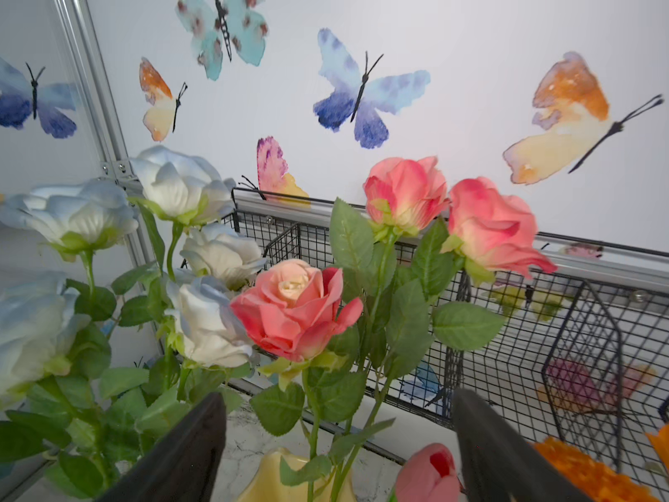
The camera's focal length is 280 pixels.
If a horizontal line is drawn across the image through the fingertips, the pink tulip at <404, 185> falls above it.
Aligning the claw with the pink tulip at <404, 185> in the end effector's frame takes 56 millimeters to the right and 29 millimeters up.
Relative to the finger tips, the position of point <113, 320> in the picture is higher.
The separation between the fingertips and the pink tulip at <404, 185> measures 174 millimeters.
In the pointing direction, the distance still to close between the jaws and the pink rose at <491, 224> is 123 millimeters.
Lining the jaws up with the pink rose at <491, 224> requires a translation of 110 millimeters to the right and 14 millimeters up.
